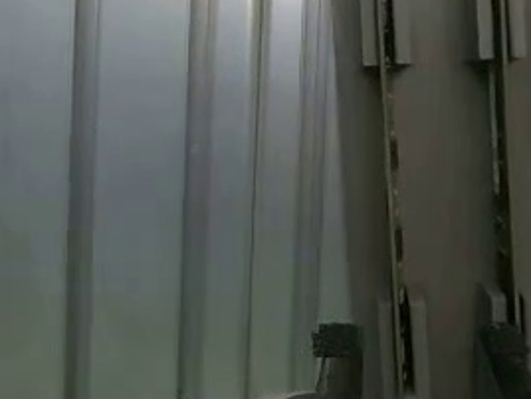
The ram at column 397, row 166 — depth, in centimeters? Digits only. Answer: 26.2
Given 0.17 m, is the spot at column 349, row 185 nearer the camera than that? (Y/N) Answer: N
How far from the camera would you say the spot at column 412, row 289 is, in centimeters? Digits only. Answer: 26.5
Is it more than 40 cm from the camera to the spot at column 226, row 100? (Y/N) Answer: N
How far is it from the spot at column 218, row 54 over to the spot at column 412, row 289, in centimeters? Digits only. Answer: 10.4
